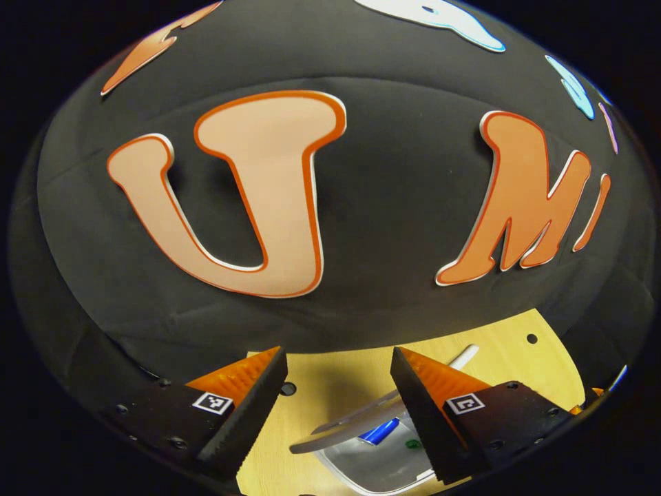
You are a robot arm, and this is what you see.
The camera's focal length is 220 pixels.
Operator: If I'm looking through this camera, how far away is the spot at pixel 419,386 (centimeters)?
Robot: 8.2
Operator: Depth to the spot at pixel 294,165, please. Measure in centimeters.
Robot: 19.9
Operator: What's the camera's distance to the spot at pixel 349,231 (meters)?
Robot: 0.261
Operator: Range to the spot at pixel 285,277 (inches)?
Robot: 11.9
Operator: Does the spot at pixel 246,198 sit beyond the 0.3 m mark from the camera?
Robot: No
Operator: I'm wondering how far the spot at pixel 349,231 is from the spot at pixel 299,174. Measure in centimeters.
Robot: 9.7
